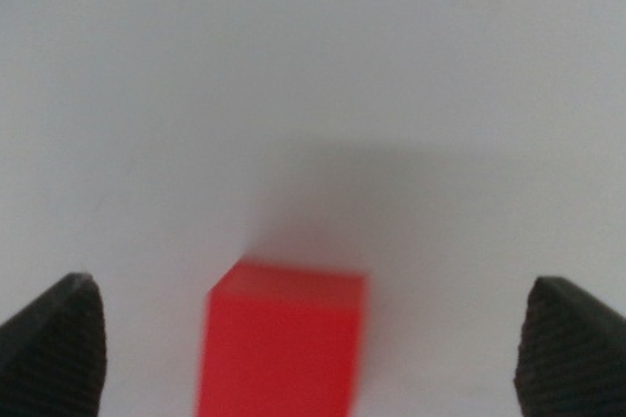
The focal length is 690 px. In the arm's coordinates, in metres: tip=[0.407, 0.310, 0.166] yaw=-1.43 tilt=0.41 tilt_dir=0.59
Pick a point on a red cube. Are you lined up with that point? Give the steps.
Red cube: pixel (284, 310)
Going straight down, the gripper lands at: (362, 234)
Gap right in the image ~ -0.019 m
Gap up in the image ~ -0.017 m
Image right, in the arm's axes = (cos(yaw), sin(yaw)) = (cos(-1.43), sin(-1.43)) = (0.140, -0.990)
Image up, in the arm's axes = (-sin(yaw), cos(yaw)) = (0.990, 0.140)
Move = gap right * image right + gap up * image up = -0.019 * (0.140, -0.990) + (-0.017) * (0.990, 0.140) = (-0.019, 0.016) m
Target = tip + move = (0.407, 0.310) + (-0.019, 0.016) = (0.388, 0.326) m
Distance to move = sqrt((-0.019)**2 + 0.016**2) = 0.025 m
Lined up (within 0.02 m)? 0.025 >= 0.02, so no
